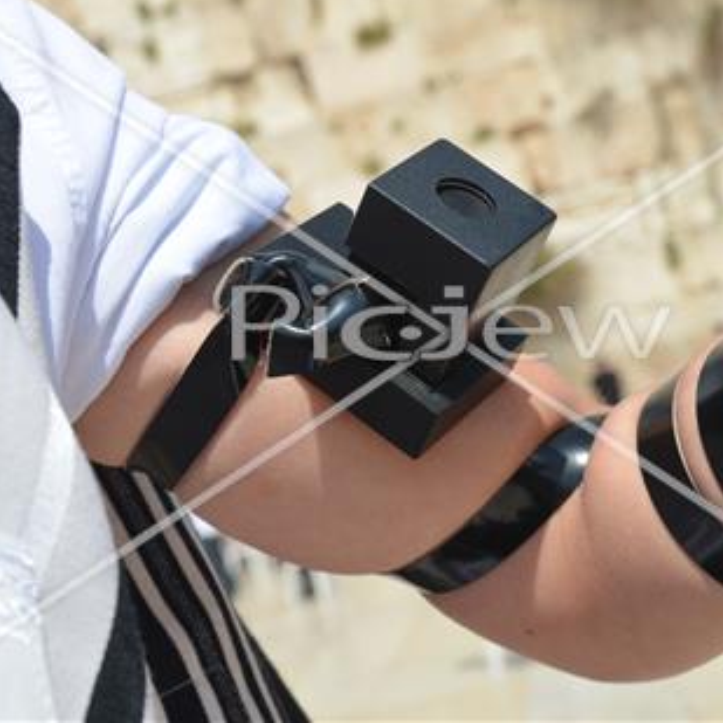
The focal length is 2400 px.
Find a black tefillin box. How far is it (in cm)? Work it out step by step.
Position in the image: (436, 274)
Endpoints: (401, 448), (455, 146)
Apparent size = √((455 − 401)² + (448 − 146)²) = 307 px
Real size ≈ 9.6 cm
Depth = focal length × real size / apparent size = 2400 × 9.6 / 307 = 75.0 cm
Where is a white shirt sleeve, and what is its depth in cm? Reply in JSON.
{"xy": [108, 186], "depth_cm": 73.7}
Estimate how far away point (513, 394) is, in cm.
78.8
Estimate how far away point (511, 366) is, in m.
0.785
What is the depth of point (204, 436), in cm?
76.2
